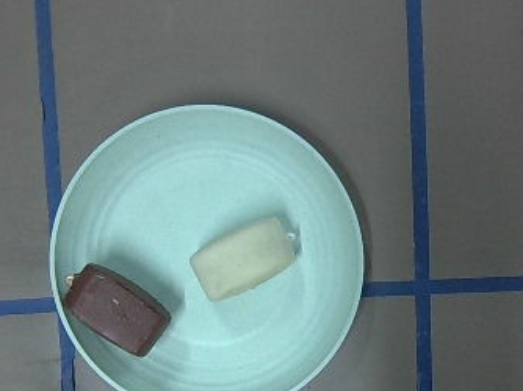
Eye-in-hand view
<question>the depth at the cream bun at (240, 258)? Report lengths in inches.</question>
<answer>I'd estimate 17.6 inches.</answer>
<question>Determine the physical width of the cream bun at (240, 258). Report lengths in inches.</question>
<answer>About 1.4 inches across.</answer>
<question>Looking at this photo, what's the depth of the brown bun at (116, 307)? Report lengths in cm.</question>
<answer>Around 44.5 centimetres.</answer>
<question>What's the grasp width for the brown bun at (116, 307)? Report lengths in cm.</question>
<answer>Maybe 3.8 centimetres.</answer>
